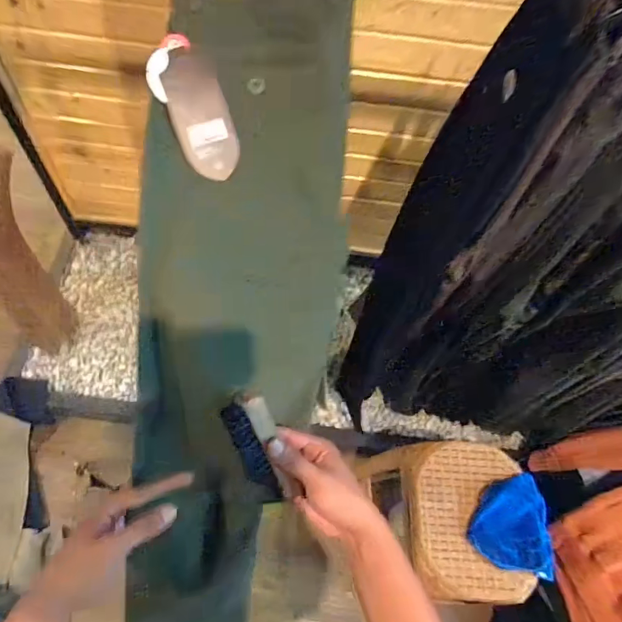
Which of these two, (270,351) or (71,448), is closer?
(270,351)

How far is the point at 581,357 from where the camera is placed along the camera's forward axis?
94.9cm

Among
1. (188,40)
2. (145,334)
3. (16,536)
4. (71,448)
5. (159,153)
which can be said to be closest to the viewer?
(145,334)

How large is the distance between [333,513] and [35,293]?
107.1cm

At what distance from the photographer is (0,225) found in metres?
0.962

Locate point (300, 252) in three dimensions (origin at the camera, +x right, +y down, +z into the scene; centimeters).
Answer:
(-1.7, -7.6, 60.5)

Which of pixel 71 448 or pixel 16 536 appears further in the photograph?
pixel 71 448

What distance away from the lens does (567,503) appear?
3.861 ft

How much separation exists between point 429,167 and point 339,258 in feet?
1.072

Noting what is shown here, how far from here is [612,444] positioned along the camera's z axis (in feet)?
3.736

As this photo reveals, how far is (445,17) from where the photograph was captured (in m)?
0.925

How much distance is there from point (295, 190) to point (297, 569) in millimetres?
1035

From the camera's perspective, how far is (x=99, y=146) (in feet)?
4.114

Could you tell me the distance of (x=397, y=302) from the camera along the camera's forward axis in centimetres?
104.4

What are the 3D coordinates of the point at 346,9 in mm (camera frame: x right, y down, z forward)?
(35, -312, 495)

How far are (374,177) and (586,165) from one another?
707mm

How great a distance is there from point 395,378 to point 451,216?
47.5 cm

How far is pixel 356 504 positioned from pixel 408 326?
2.096ft

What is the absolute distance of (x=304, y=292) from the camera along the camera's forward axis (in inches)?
23.85

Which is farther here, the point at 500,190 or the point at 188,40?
the point at 500,190

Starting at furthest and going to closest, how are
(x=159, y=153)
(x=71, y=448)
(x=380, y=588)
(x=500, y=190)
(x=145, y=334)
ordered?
(x=71, y=448)
(x=500, y=190)
(x=159, y=153)
(x=145, y=334)
(x=380, y=588)

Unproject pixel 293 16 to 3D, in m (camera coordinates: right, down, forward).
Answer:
(-0.021, -0.314, 0.506)

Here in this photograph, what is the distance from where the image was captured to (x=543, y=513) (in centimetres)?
87.0
